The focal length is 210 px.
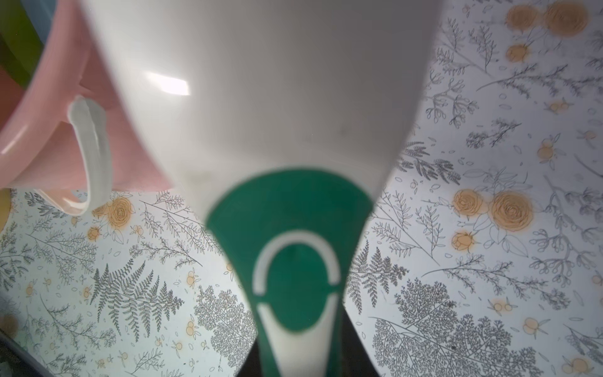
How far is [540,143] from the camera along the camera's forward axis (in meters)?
0.224

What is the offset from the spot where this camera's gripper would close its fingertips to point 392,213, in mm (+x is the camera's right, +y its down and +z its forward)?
(101, -25, 150)

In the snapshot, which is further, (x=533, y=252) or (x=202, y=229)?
(x=202, y=229)

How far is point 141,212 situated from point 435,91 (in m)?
0.425

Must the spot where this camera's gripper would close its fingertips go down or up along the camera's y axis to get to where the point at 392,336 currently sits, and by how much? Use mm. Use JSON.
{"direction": "down", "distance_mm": 99}

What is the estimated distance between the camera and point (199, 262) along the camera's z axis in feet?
0.939

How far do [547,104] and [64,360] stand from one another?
70.1 centimetres

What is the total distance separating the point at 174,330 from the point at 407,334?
11.57 inches

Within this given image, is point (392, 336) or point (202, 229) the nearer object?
point (392, 336)

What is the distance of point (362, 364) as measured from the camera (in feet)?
0.202

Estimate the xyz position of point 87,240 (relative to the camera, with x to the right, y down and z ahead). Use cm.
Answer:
(-33.7, 7.2, 32.7)

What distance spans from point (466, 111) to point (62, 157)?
37.1 centimetres

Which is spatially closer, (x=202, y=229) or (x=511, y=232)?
(x=511, y=232)

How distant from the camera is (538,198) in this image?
219mm

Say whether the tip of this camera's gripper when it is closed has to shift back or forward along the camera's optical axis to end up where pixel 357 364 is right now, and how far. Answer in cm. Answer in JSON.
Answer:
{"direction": "back", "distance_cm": 3.4}

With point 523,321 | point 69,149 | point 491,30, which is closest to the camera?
point 69,149

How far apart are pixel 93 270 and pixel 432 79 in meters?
0.532

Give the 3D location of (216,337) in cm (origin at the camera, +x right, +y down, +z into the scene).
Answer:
(-11.4, 17.7, 27.1)

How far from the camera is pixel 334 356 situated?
0.062 m

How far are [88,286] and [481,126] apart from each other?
567 millimetres

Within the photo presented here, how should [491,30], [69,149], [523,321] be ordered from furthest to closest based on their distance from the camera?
[491,30] > [523,321] > [69,149]

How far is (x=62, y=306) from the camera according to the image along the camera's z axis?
32.3cm

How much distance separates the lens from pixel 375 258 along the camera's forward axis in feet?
0.799

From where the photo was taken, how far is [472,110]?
0.240 meters

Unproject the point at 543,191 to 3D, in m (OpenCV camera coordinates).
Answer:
(0.249, 0.002, 0.219)

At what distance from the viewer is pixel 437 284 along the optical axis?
0.229 m

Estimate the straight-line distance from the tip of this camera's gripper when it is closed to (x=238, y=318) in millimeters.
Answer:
217
